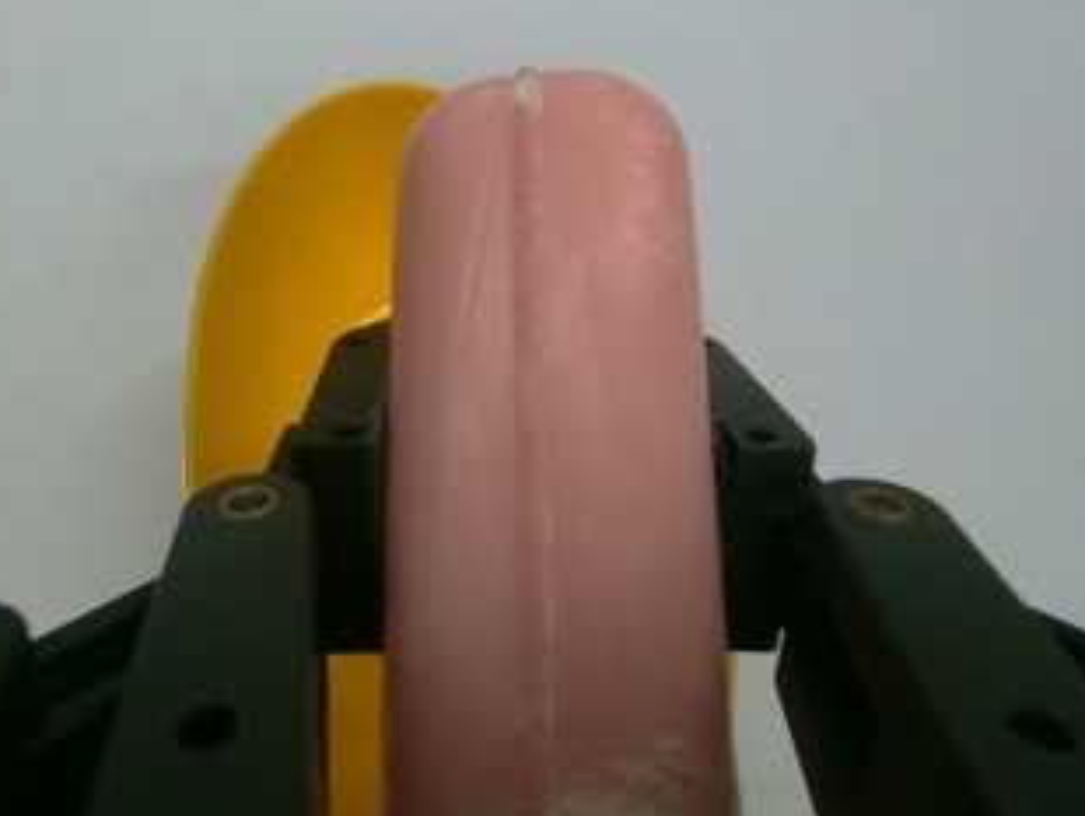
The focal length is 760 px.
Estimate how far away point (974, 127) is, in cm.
20.4
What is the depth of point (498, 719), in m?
0.067
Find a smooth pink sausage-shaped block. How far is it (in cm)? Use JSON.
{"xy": [558, 709], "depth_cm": 6.6}
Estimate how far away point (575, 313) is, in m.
0.077
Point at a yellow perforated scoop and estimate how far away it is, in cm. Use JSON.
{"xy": [295, 278], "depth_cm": 12.8}
